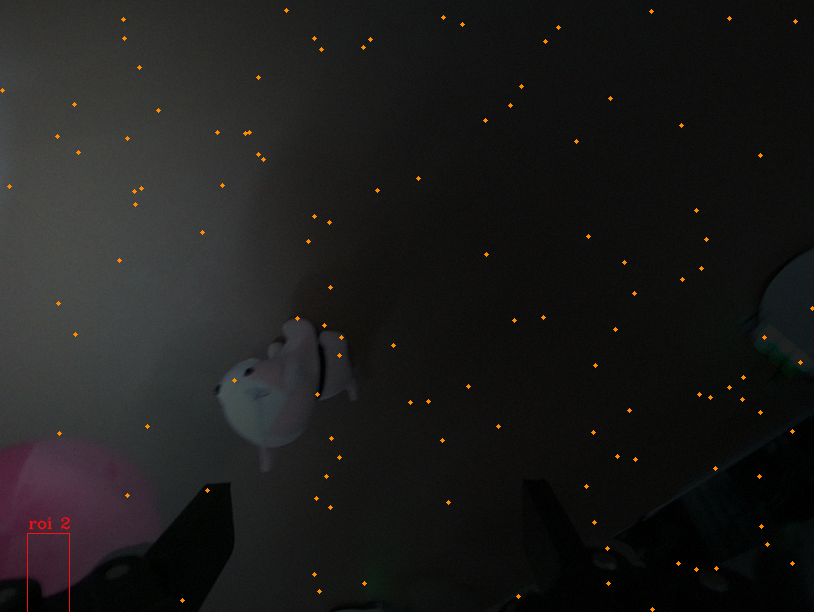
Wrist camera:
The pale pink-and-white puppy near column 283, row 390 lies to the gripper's left.
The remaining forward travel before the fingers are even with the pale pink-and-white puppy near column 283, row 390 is 15.2in.
